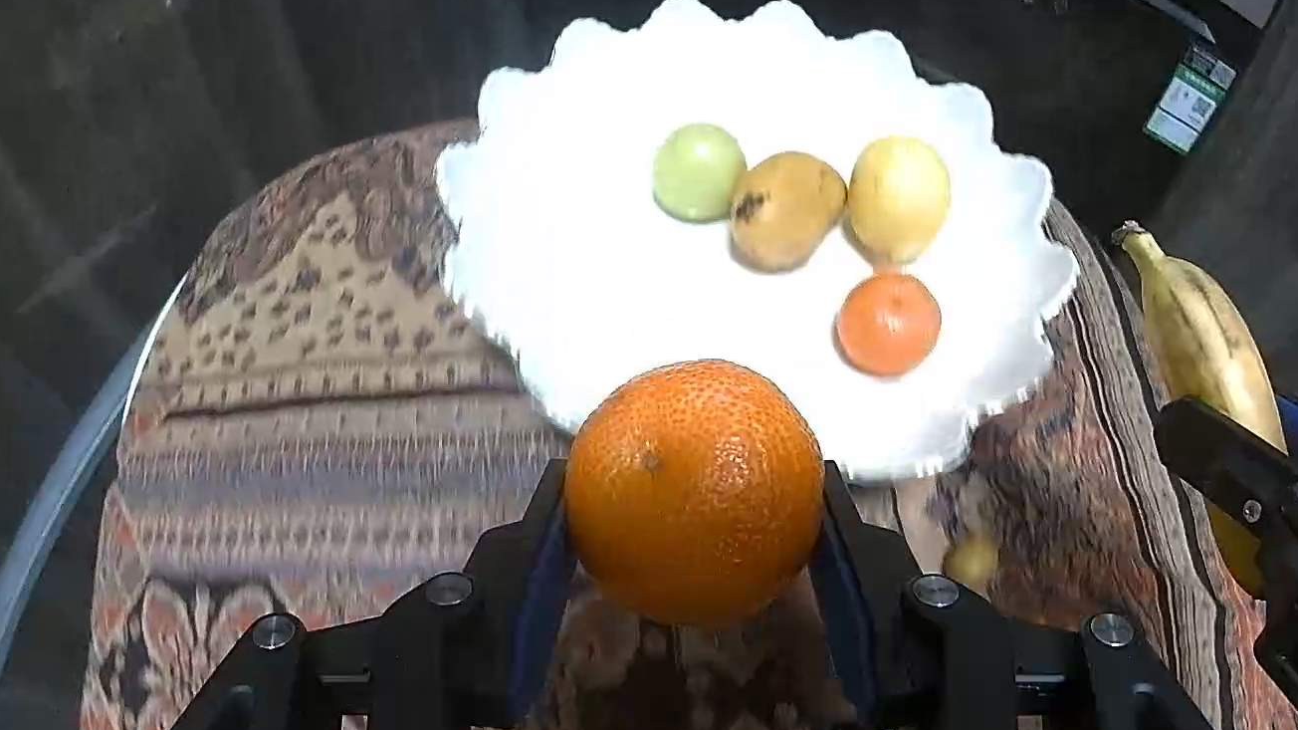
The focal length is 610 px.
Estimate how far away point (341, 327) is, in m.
0.270
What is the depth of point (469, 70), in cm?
55.1
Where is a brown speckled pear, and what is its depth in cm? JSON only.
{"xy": [786, 208], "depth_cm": 26.9}
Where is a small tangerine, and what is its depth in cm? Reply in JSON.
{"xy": [886, 324], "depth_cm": 24.6}
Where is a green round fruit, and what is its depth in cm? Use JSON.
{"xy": [698, 170], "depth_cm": 28.6}
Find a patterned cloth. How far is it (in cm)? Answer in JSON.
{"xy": [320, 362], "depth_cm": 25.6}
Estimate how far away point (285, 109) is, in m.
0.368
